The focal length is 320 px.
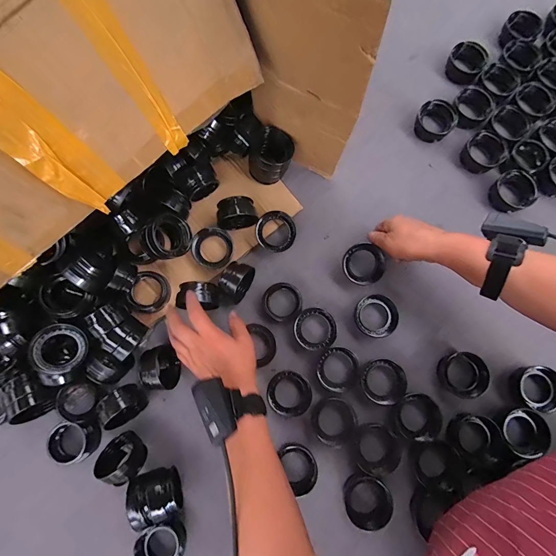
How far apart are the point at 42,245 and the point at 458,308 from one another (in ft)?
2.082

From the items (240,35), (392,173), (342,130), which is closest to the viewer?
(240,35)

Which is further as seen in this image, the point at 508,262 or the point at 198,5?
the point at 508,262

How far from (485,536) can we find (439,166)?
57.0 centimetres

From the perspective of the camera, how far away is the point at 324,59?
354 millimetres

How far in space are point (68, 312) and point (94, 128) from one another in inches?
10.13

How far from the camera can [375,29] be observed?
285mm

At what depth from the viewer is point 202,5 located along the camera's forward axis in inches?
12.93

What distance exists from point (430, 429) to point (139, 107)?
1.966 ft

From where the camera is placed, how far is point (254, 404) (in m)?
0.397

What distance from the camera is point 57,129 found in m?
0.329

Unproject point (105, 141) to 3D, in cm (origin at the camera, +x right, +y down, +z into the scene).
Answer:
(-19.8, -15.6, 36.5)

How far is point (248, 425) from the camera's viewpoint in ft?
1.219

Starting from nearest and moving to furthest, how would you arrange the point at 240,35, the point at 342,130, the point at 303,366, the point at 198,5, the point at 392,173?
the point at 198,5 < the point at 240,35 < the point at 342,130 < the point at 303,366 < the point at 392,173

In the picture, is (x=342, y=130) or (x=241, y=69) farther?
(x=342, y=130)

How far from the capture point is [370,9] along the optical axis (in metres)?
0.265

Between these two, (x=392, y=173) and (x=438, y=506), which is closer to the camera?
(x=438, y=506)

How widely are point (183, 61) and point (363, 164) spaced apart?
36.5 centimetres

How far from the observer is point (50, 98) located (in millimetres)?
310

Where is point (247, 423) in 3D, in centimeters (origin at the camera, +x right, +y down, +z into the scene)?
(-3.6, 17.0, 37.2)

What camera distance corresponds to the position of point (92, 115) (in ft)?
1.120

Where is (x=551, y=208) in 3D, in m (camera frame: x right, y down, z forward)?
(0.505, -0.129, 0.591)

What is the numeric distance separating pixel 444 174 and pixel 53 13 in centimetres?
61.2
